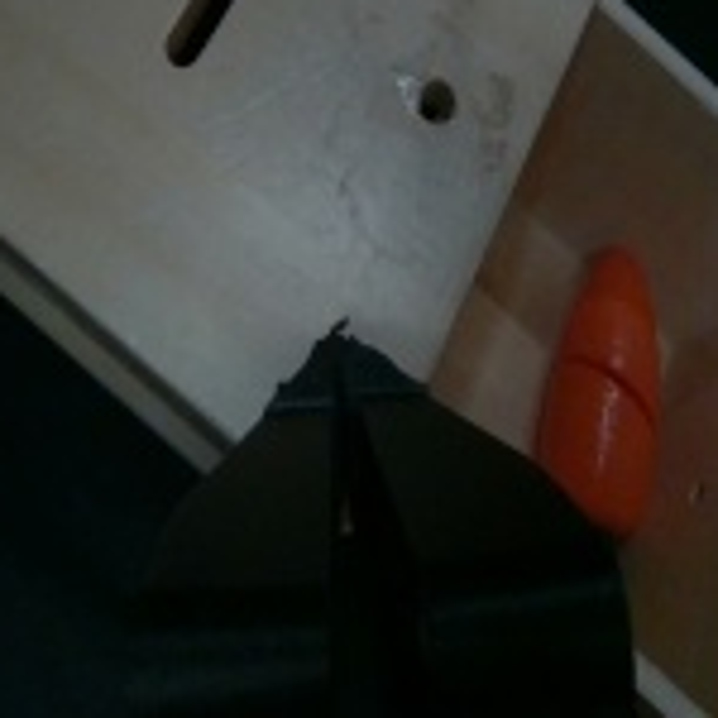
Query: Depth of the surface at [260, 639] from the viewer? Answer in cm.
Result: 7.3
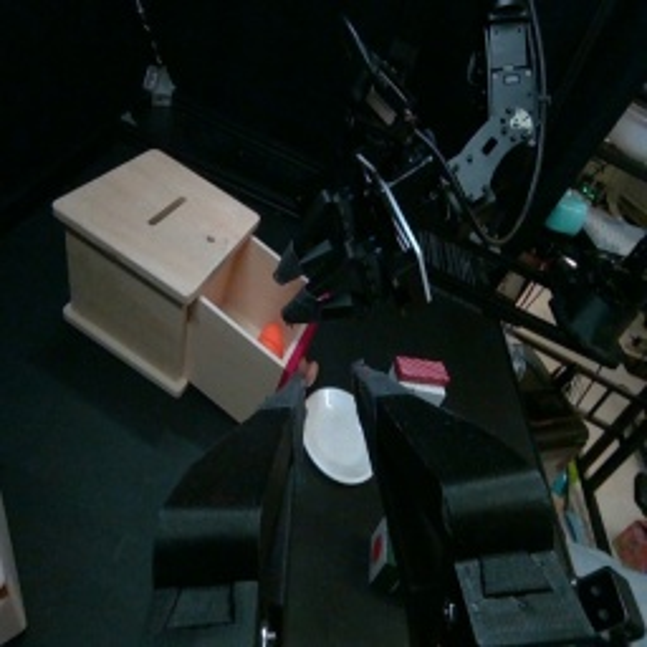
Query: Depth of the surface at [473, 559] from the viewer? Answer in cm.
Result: 7.2
